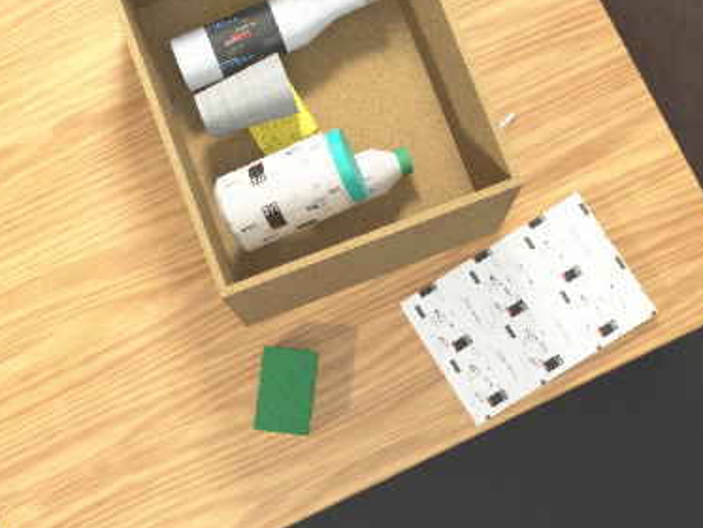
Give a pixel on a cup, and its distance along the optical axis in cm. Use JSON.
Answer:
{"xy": [247, 99], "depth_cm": 124.0}

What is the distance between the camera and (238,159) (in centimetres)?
131.9

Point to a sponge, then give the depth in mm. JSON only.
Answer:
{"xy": [287, 391], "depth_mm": 1242}

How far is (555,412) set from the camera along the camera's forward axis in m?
2.170

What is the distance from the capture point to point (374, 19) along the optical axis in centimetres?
134.5

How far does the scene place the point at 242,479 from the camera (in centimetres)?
125.9

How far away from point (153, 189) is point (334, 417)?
1.085 ft

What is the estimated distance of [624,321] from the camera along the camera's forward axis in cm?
126.9

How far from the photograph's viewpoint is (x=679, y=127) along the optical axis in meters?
1.952

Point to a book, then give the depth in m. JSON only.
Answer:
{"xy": [528, 308], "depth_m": 1.273}

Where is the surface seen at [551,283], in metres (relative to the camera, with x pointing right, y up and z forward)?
(0.218, -0.022, 1.278)

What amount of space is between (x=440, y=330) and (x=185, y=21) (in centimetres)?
46.1

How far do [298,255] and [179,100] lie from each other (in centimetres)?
22.6

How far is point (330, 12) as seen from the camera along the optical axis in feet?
4.204

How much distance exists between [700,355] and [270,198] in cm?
126.7

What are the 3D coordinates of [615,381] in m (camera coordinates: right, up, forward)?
(0.494, -0.221, 2.179)

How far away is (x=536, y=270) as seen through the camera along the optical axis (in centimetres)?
128.1

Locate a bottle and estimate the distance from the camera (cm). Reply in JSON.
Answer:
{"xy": [266, 31], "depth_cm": 126.4}
